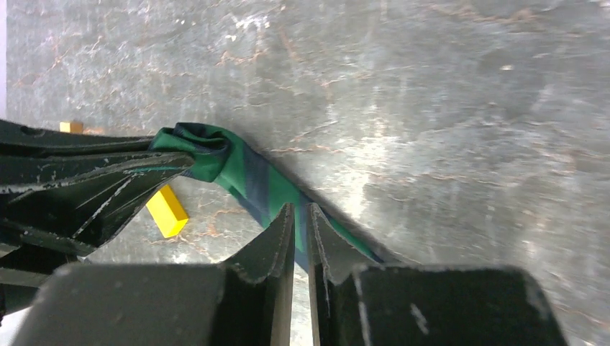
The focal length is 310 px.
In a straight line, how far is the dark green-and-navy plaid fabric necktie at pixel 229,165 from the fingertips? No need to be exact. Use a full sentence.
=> The distance separating the dark green-and-navy plaid fabric necktie at pixel 229,165 from the fingertips is 9 centimetres.
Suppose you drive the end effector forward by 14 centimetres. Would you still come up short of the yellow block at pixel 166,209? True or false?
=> false
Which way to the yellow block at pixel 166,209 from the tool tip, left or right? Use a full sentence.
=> Compared with the jaws, the yellow block at pixel 166,209 is off to the left.
